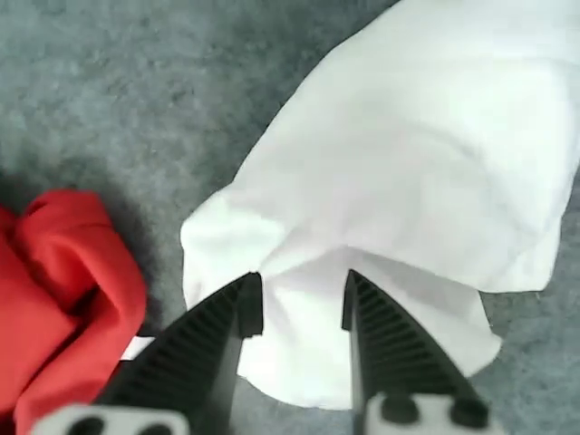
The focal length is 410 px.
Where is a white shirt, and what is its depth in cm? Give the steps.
Position in the image: (408, 154)
Opposite edges: (200, 204), (565, 204)
Apparent span = 565 − 200 = 365 px
Physical span ≈ 16.7 cm
Depth = focal length × physical span / apparent span = 410 × 16.7 / 365 = 18.8 cm
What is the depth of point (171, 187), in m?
0.207
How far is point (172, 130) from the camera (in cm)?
19.9
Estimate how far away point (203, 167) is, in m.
0.203
